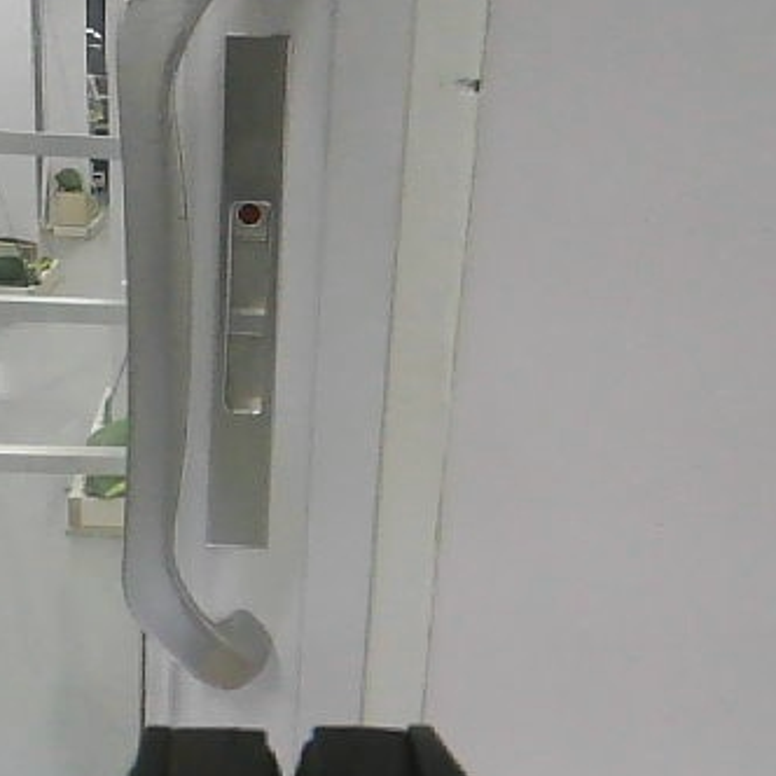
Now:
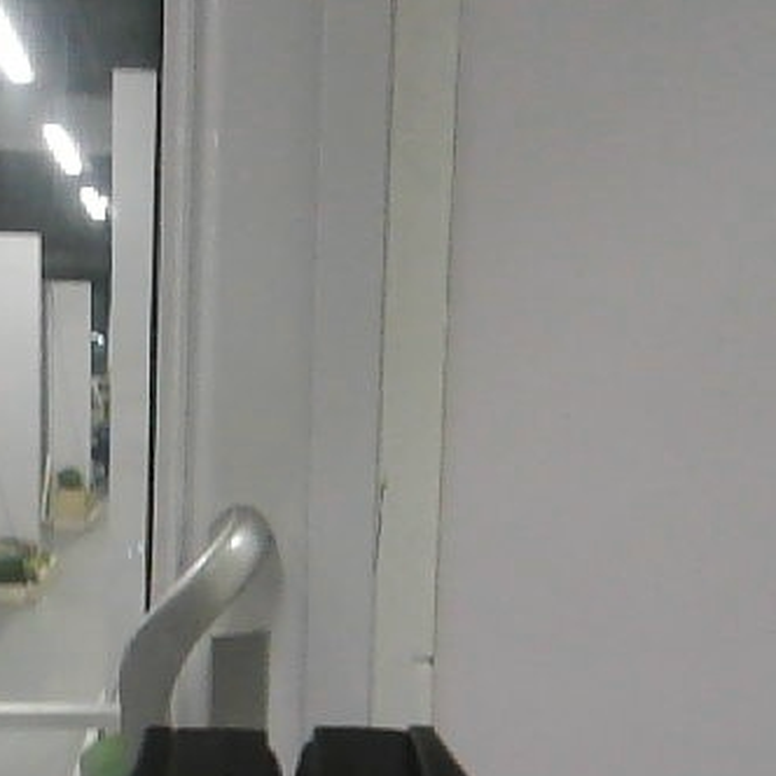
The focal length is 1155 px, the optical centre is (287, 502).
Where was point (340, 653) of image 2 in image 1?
[375, 45]
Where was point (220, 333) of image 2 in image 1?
out of view
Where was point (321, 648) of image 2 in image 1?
[353, 38]
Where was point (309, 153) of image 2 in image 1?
out of view
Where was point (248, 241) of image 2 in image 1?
out of view
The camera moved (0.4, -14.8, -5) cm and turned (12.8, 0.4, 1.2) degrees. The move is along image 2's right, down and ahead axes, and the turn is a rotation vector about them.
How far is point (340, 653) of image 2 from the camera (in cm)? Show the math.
Match in image 1: (375, 45)
Lens distortion: small
With the camera's turn undone = (375, 45) rotated by (-12.8, -0.4, -1.2) degrees = (355, 322)
Shift in y = 322 - 653 = -331 px
Pixels from centre = 322 - 502 = -180 px
Depth = (focal length · move down - pixels from centre · move ahead) / shift = (1155 · (-14.8) - (-180) · (-5)) / (-331) = (-17094 - 900) / (-331) = -17994 / (-331) = 54.4 cm
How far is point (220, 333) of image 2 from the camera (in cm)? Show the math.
Match in image 1: out of view, so can't triangulate
Estimated depth ≈ 53.3 cm
